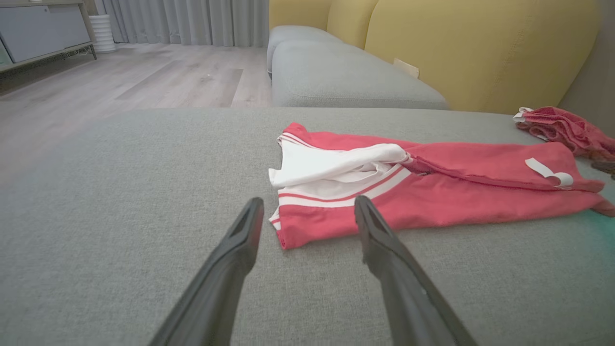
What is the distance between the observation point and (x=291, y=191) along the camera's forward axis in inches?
8.96

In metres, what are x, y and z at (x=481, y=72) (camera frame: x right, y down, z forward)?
(0.527, -0.336, 0.689)

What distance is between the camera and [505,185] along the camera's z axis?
27.6 centimetres

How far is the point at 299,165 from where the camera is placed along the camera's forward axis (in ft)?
0.835

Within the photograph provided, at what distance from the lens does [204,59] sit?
8.143 feet

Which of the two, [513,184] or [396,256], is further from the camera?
[513,184]

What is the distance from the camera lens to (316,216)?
21.4 centimetres

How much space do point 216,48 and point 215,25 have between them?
0.417m

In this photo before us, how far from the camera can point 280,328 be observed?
0.166 m

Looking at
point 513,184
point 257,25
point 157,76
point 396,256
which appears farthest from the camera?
point 257,25

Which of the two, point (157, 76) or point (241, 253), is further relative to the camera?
point (157, 76)

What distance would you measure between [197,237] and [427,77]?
1.036 meters

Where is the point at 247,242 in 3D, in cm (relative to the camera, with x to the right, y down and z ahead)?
(-2.0, 2.0, 8.1)

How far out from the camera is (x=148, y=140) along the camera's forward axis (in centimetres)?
33.0

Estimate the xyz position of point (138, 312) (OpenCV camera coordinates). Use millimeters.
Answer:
(-120, 92, 162)

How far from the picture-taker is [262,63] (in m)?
2.504

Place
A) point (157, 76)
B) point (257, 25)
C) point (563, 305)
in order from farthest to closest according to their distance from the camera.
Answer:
point (257, 25)
point (157, 76)
point (563, 305)

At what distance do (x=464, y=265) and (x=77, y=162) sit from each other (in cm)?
45.5

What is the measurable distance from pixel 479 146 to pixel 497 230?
0.435 feet

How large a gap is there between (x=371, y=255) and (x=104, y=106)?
1.798 meters

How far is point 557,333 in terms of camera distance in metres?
0.181

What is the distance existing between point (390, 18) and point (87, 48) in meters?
3.003

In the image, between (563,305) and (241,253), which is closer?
(241,253)
